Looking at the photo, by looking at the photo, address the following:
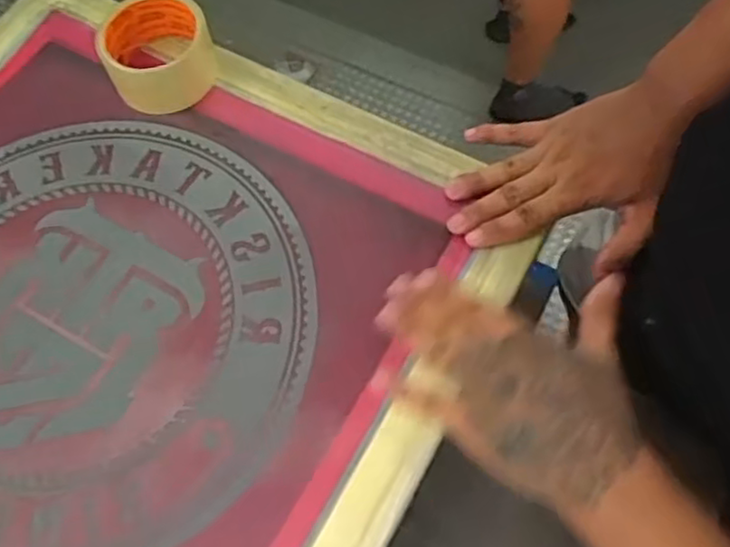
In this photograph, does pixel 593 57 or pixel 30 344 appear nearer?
pixel 30 344

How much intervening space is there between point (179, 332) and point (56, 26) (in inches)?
12.86

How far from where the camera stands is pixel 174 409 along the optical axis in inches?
18.40

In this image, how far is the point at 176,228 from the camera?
20.79 inches

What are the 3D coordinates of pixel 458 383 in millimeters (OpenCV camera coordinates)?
(61, 72, 459)

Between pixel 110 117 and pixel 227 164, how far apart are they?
0.114 metres

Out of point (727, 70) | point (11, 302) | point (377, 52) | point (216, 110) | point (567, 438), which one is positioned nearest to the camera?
point (567, 438)

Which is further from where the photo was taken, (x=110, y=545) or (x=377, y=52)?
(x=377, y=52)

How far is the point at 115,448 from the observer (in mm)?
455

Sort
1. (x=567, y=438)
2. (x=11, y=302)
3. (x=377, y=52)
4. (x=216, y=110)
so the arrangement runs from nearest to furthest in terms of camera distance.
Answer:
(x=567, y=438) → (x=11, y=302) → (x=216, y=110) → (x=377, y=52)

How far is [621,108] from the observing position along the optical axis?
0.499m

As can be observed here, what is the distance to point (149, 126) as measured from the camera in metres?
0.568

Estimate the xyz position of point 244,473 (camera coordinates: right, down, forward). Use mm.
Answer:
(-78, 129, 455)

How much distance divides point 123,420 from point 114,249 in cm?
13.3

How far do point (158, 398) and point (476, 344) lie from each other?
0.217m

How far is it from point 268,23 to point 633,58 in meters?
0.992

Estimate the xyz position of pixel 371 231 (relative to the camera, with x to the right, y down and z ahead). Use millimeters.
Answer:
(5, -33, 523)

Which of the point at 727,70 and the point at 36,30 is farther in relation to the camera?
the point at 36,30

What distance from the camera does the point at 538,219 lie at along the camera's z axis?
0.502 meters

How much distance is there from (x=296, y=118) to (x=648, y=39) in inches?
63.09

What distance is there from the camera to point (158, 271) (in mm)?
512

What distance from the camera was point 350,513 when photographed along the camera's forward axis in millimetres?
438

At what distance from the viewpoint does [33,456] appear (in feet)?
1.490
